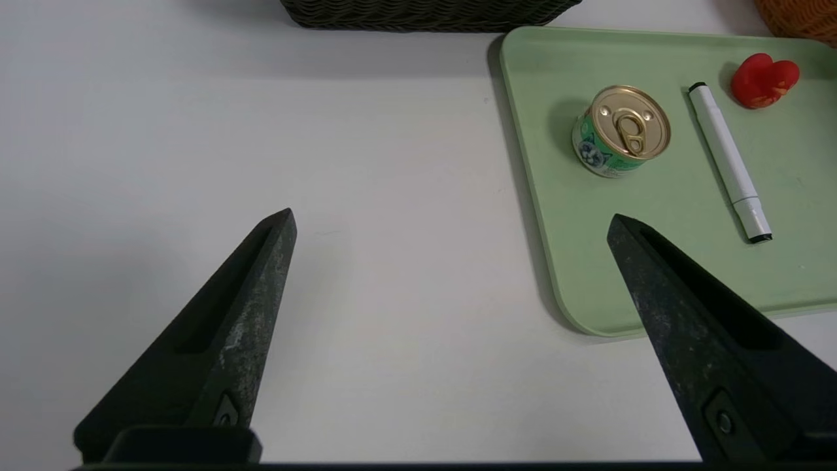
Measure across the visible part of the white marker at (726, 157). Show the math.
True size ≈ 14.8 cm
Edges: (697, 86), (762, 241)
Size in pixels = √((762 − 697)² + (241 − 86)²) = 168 px
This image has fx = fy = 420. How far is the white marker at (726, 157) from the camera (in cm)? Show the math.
Distance = focal length × true size / size in pixels = 420 × 14.8 / 168 = 37.0 cm
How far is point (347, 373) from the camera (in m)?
0.254
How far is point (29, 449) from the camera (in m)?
0.214
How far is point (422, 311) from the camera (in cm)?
27.6
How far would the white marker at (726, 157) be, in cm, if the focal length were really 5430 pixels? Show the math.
Distance = focal length × true size / size in pixels = 5430 × 14.8 / 168 = 478.4 cm
